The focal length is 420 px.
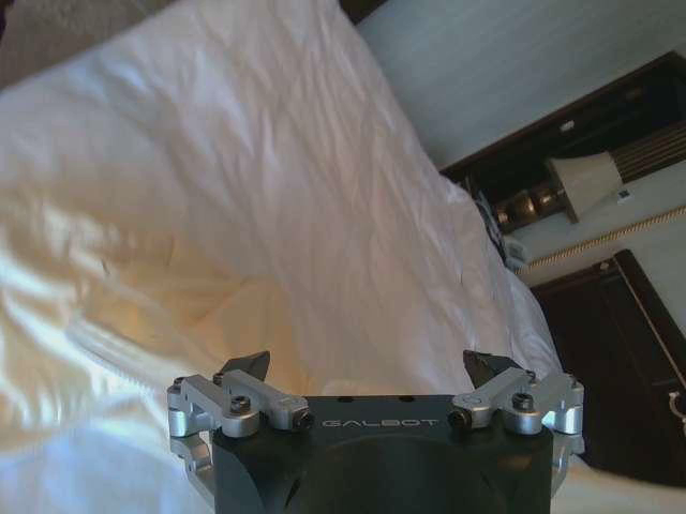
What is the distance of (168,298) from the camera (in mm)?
391

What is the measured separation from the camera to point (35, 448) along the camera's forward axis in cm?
25.5

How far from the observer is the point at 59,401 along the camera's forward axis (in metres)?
0.265

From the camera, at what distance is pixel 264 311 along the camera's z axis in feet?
1.677

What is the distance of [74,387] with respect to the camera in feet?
0.887

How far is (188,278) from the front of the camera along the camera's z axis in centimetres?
42.3

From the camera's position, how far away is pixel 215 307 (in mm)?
444

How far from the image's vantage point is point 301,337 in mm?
519
